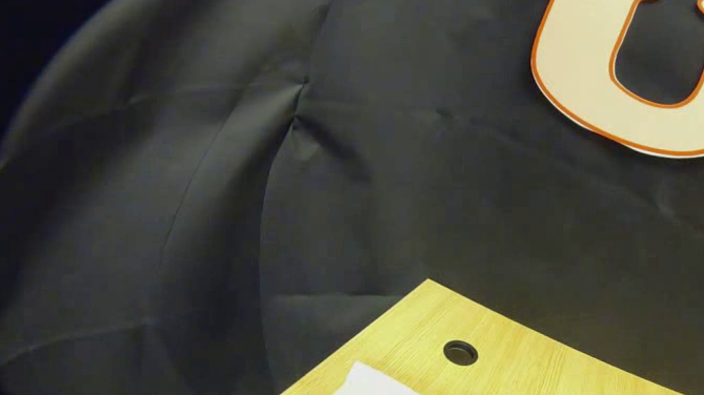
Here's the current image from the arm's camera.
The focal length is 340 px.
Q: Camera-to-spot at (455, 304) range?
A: 54.4 centimetres.
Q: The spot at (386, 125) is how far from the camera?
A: 48.5 centimetres.
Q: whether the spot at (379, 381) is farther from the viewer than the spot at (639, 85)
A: Yep.
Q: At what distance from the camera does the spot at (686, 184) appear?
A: 23.3 centimetres.
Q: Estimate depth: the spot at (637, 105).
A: 25.7 centimetres.
